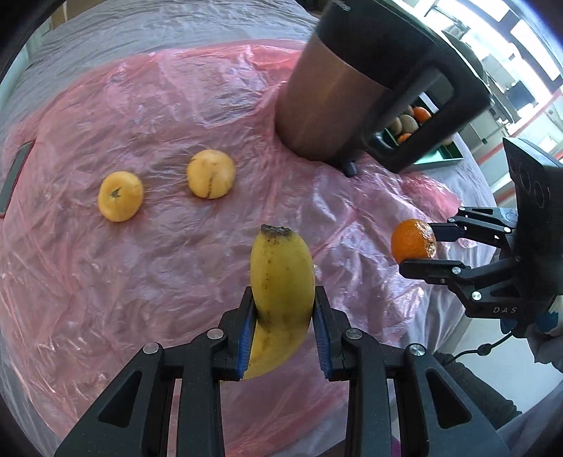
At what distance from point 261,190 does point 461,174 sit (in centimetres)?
49.7

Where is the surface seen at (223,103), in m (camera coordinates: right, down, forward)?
(-0.082, -0.185, 0.251)

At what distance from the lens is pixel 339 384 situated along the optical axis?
186 millimetres

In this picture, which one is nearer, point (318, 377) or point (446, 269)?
point (446, 269)

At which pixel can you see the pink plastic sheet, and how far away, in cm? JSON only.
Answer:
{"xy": [158, 105], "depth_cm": 22.0}

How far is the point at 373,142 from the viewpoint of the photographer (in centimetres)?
20.4

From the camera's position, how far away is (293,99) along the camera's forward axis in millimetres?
210

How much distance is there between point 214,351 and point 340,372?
4.5 centimetres

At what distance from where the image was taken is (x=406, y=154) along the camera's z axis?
0.553 feet

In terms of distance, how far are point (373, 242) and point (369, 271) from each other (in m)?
0.037

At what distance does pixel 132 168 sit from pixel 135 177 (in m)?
0.026

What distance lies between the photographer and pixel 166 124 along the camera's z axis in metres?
0.220

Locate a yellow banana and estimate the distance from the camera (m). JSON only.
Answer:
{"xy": [281, 281], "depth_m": 0.091}

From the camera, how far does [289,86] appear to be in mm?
204

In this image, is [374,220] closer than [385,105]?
No

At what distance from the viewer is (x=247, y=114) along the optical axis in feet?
0.856

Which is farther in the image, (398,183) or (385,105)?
(398,183)

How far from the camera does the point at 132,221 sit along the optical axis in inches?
7.65

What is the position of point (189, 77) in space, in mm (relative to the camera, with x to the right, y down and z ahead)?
(-148, -252, 249)
